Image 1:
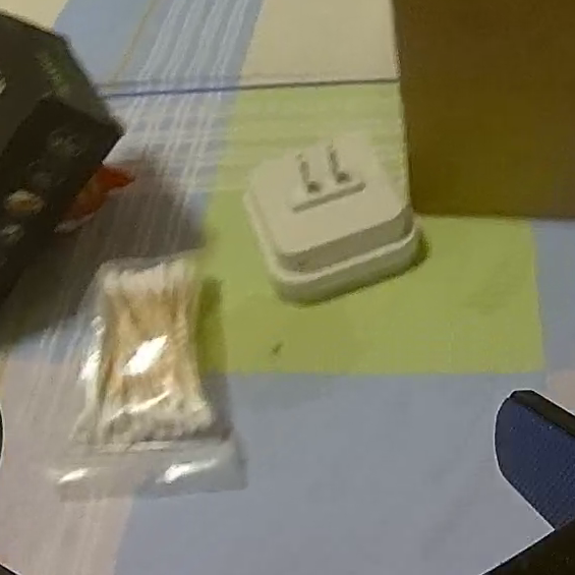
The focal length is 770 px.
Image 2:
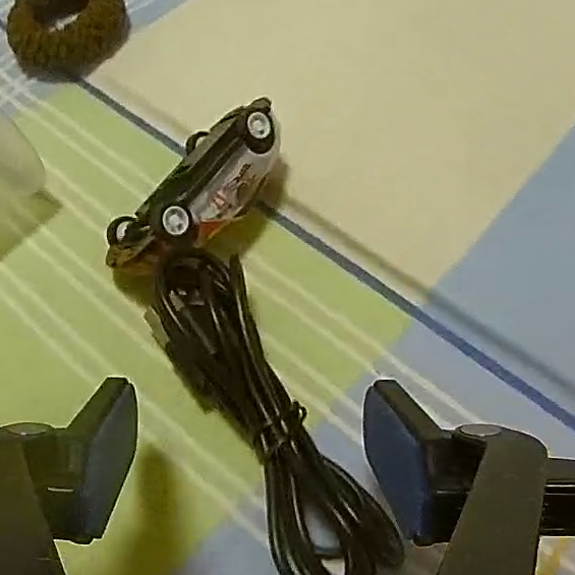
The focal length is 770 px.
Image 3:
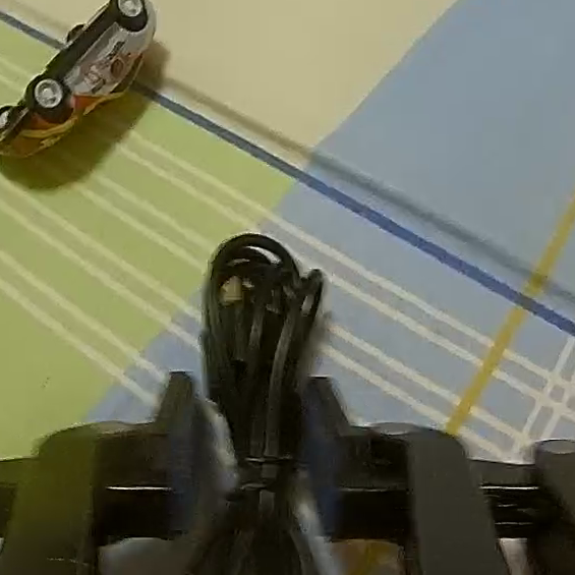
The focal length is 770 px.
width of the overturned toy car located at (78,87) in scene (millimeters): 19
